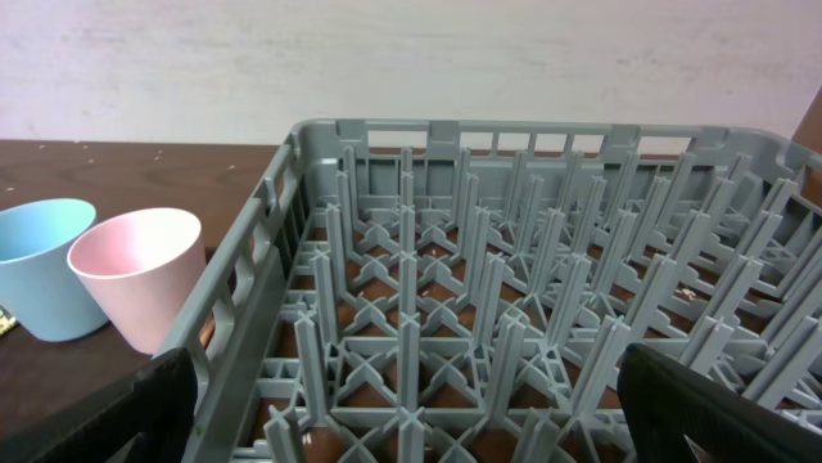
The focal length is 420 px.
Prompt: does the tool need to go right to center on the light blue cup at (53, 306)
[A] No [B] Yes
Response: [A]

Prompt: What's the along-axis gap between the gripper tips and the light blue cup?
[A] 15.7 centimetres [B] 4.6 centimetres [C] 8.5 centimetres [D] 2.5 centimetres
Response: [A]

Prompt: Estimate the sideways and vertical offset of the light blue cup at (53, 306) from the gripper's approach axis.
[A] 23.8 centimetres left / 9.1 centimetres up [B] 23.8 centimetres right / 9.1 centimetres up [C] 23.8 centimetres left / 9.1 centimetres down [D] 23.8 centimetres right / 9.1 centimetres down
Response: [C]

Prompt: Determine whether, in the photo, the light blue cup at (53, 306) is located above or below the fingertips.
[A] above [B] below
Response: [A]

